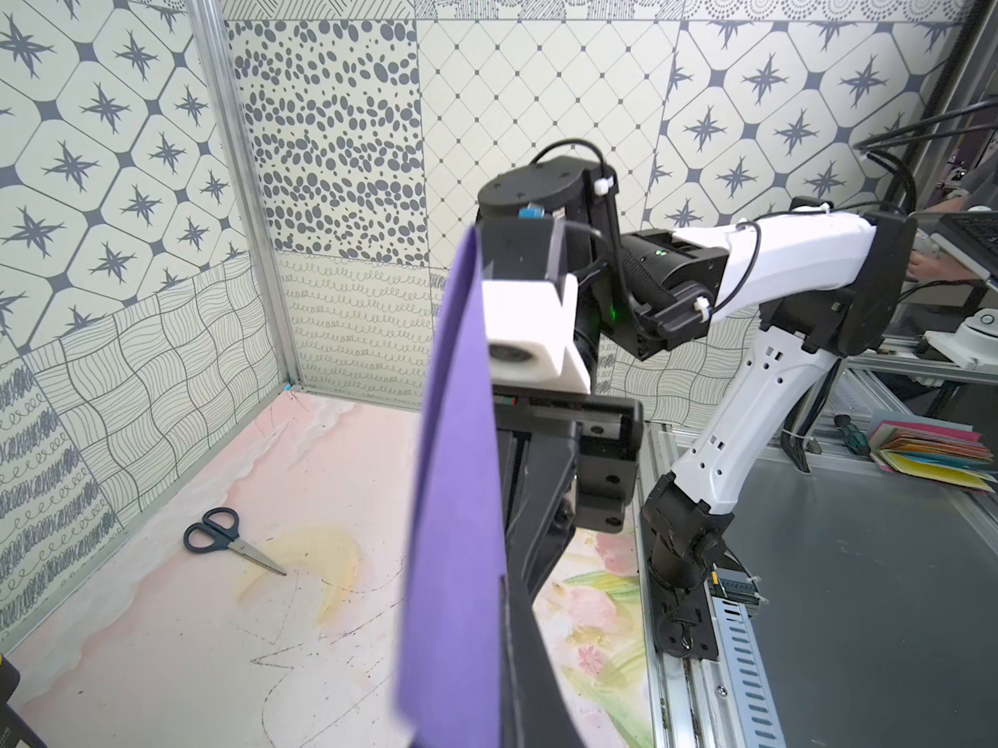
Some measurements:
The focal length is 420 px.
how far r the fingers from the paper at pixel x=449, y=684
Use millimetres. -> 34 mm
